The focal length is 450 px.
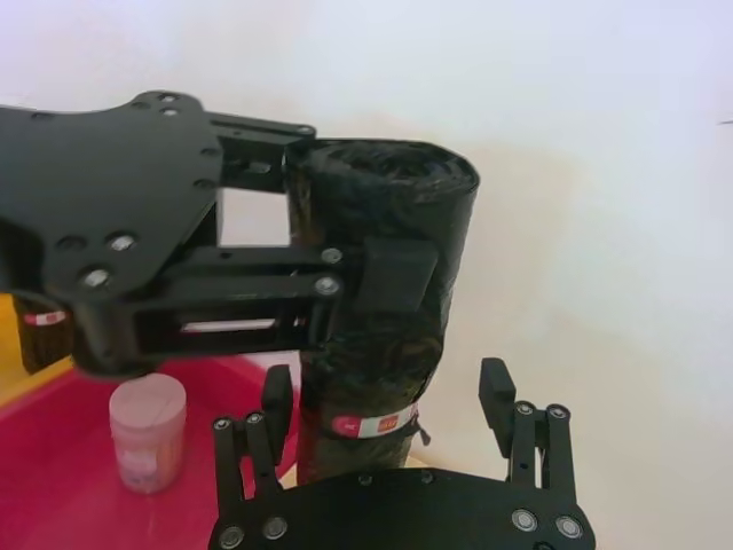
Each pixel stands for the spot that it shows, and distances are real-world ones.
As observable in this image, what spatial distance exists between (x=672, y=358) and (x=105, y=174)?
10.31 inches

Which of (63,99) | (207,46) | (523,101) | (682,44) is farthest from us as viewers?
(63,99)

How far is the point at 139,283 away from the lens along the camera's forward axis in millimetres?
89

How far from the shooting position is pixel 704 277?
0.686 ft

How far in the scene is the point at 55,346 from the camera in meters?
0.38

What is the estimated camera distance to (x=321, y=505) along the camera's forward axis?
0.298 ft

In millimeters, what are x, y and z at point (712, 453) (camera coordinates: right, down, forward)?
(183, 95, 237)

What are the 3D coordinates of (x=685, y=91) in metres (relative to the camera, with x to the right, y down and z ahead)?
(0.132, -0.076, 0.185)

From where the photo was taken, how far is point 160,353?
102mm

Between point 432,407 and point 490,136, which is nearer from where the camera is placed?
point 490,136

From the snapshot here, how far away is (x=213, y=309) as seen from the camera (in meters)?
0.10

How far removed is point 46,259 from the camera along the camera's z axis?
0.294 ft

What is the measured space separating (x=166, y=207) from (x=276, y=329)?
1.52 inches

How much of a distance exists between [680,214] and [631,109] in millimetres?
53

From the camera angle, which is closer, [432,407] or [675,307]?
[675,307]

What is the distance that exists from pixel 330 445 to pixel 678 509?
23.4 centimetres

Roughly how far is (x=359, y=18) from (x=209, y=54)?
0.381 feet

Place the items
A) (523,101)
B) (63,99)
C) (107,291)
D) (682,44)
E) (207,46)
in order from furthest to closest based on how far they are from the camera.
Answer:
1. (63,99)
2. (207,46)
3. (523,101)
4. (682,44)
5. (107,291)

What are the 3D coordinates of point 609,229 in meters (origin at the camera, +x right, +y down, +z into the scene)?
(0.120, -0.022, 0.222)

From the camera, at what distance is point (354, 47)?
9.99 inches

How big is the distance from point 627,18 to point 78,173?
8.34 inches

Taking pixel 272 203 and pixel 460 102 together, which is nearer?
pixel 460 102

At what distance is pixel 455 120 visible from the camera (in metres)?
0.24
